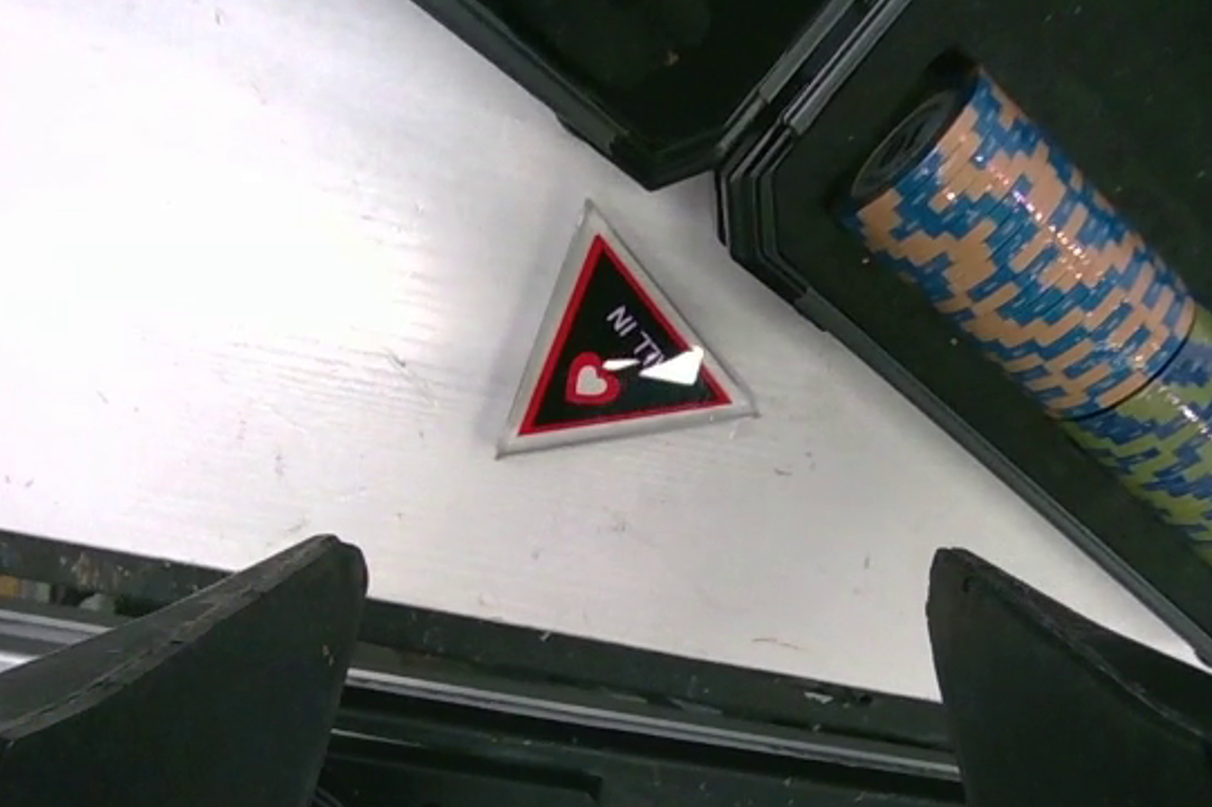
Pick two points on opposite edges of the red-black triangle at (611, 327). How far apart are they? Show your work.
Real size ≈ 4.9 cm
Endpoints: (598, 235), (625, 420)
Size in pixels = √((625 - 598)² + (420 - 235)²) = 187 px
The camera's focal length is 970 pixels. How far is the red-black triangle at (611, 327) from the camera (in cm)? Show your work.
Distance = focal length · real size / size in pixels = 970 · 4.9 / 187 = 25.4 cm
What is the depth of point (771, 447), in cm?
27.4
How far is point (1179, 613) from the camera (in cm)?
24.0
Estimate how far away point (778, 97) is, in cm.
19.2
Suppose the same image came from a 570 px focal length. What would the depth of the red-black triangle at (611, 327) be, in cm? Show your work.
Distance = focal length · real size / size in pixels = 570 · 4.9 / 187 = 14.9 cm
